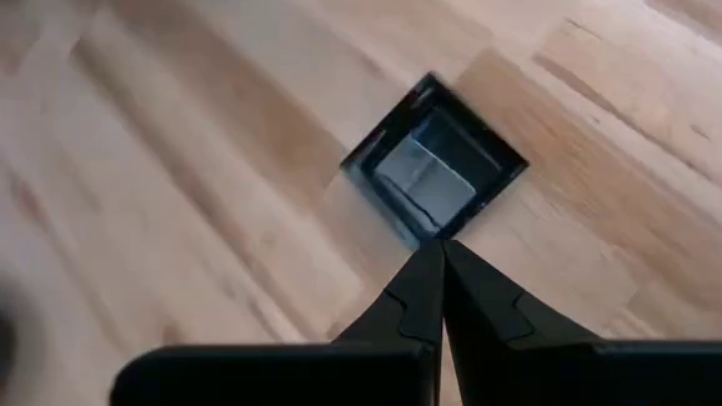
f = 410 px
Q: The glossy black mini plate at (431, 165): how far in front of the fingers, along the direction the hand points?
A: about 8.9 centimetres
